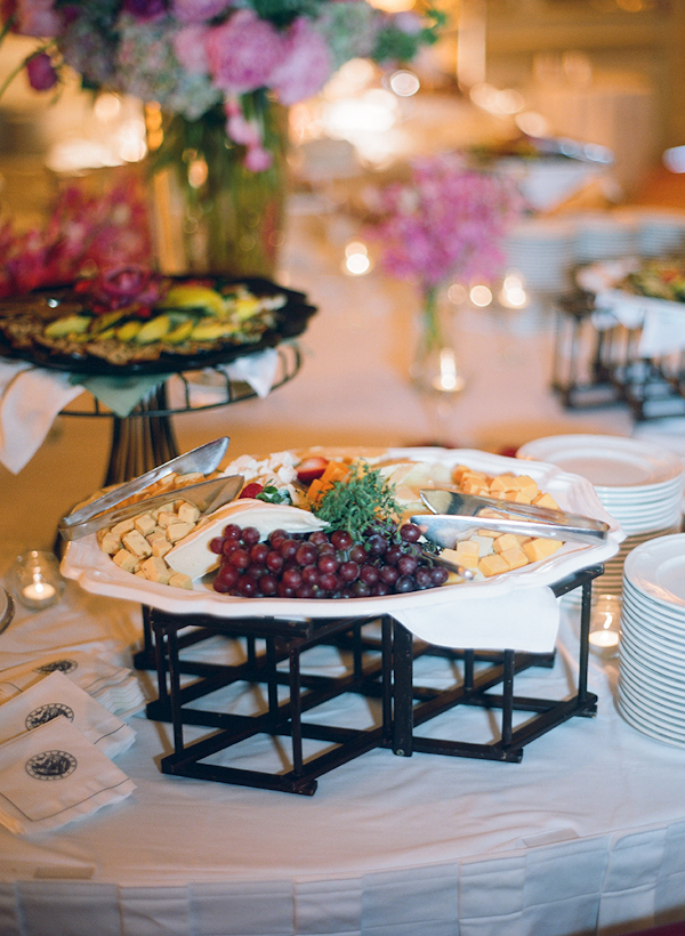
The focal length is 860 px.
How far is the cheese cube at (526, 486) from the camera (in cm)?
124.7
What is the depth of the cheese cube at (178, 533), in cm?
116.4
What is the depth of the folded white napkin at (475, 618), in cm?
105.0
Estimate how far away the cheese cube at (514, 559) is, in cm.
110.2
